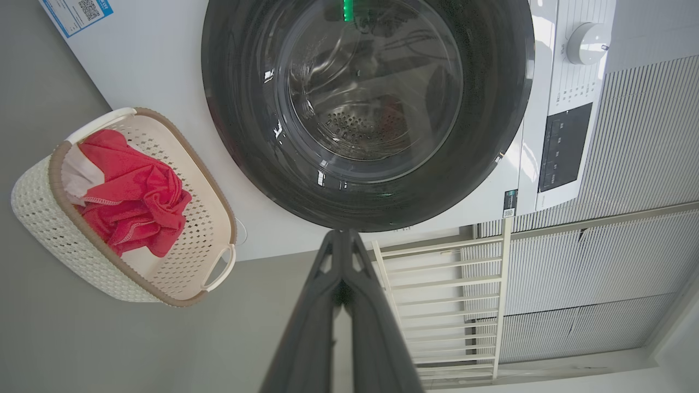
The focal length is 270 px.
Operator: Depth estimate for the surface at x=495, y=379, please. Measure in centimeters.
Robot: Around 302 centimeters.
Operator: What's the as-the-crow-flies distance from the surface at x=472, y=192 to the surface at x=463, y=64 (centimeters)?
Robot: Around 24 centimeters.
Operator: I'd like to know how much farther the surface at x=528, y=364 is than the surface at x=463, y=64 from where the camera is. Measure in centimeters.
Robot: Around 265 centimeters.
Operator: The surface at x=472, y=192 and the surface at x=440, y=324: which one is nearer to the camera?
Robot: The surface at x=472, y=192.
Operator: Need depth of the surface at x=367, y=151 from the camera. Measure in centimeters.
Robot: Around 51 centimeters.
Operator: What's the camera's distance to the surface at x=323, y=75 (centimeters)?
Robot: Around 45 centimeters.
